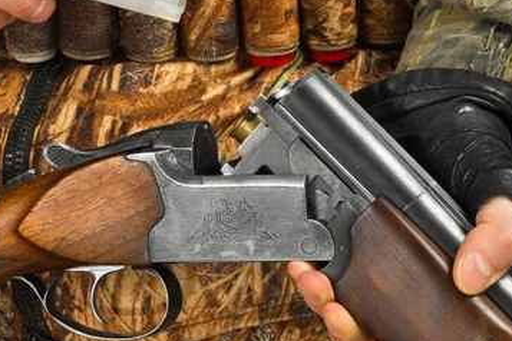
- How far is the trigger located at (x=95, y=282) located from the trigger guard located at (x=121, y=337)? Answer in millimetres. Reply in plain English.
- It comes to 35mm.
